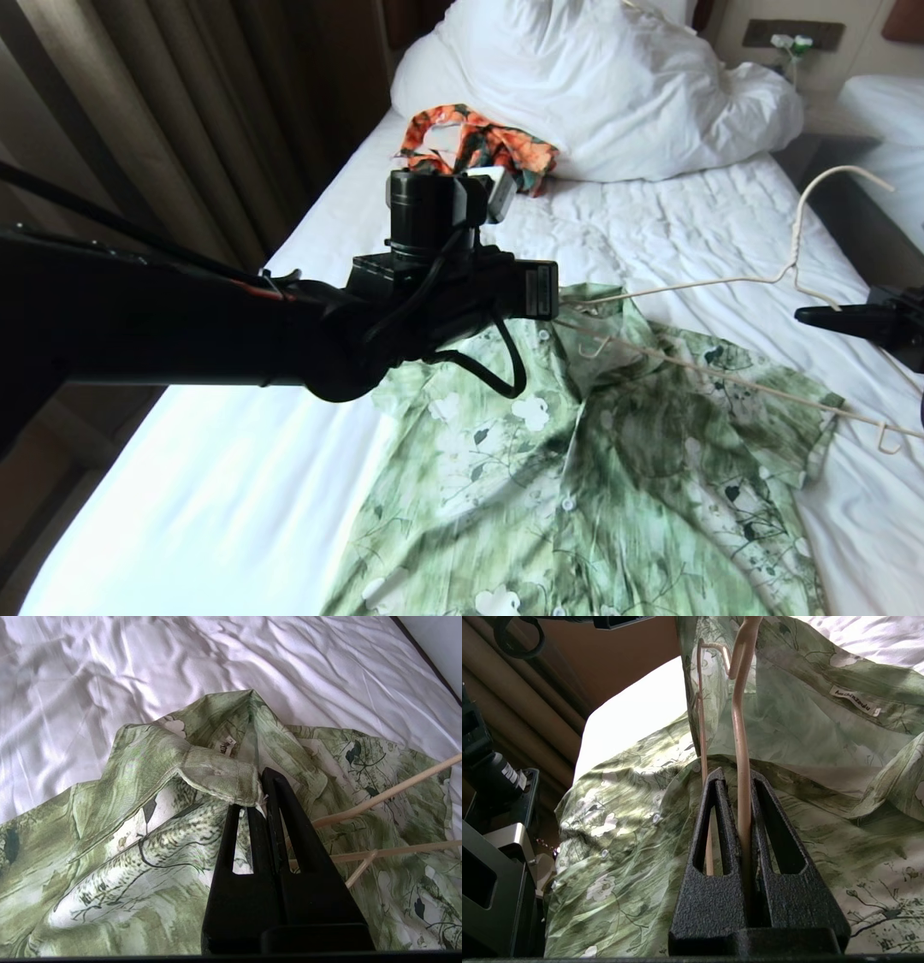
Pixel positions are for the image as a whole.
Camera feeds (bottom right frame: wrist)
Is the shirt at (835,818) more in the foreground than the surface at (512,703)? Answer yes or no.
yes
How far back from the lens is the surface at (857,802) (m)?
0.312 metres from the camera.
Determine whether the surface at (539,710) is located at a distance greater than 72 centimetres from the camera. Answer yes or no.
yes
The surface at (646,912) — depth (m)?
Somewhere near 0.372 metres.
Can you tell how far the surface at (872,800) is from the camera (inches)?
11.6 inches from the camera.
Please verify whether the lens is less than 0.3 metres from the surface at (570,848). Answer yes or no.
no
